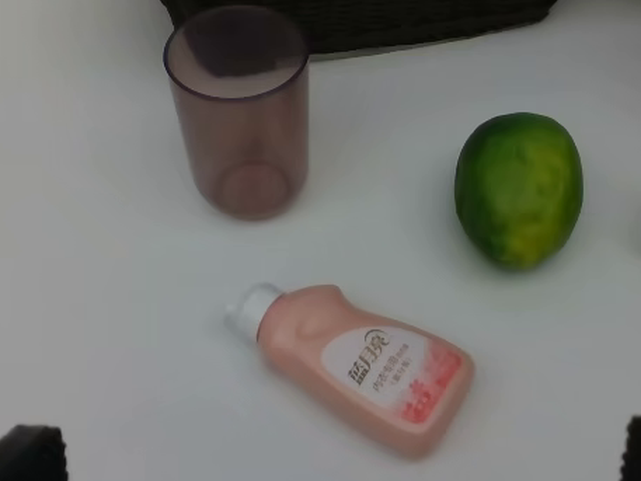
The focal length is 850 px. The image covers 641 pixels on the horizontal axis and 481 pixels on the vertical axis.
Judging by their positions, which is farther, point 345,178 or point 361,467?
point 345,178

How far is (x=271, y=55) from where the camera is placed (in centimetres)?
42.9

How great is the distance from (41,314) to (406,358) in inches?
7.35

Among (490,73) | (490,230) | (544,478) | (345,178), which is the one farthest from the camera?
(490,73)

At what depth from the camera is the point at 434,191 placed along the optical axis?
0.480 metres

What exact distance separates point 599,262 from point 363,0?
202 millimetres

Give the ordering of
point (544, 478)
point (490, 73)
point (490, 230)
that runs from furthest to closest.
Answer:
point (490, 73)
point (490, 230)
point (544, 478)

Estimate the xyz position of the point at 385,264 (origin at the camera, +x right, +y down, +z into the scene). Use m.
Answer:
(0.034, 0.013, 0.450)

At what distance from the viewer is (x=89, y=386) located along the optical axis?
407 mm

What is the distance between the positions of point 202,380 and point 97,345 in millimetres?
57

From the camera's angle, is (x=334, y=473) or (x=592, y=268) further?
(x=592, y=268)

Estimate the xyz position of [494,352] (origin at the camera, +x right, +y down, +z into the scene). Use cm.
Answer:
(8.5, 5.5, 41.8)

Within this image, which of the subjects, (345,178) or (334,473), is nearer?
(334,473)

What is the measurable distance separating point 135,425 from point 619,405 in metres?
0.226

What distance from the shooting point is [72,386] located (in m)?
0.407

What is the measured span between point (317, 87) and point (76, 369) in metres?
0.227

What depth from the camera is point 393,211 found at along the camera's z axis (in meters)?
0.471

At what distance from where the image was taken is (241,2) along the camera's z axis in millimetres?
483

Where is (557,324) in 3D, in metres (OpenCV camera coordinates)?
(0.119, 0.042, 0.428)

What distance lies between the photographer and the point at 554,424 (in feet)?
1.299

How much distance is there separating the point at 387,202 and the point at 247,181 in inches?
3.33

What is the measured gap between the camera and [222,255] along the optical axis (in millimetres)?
453

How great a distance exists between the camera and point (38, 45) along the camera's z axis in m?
0.548
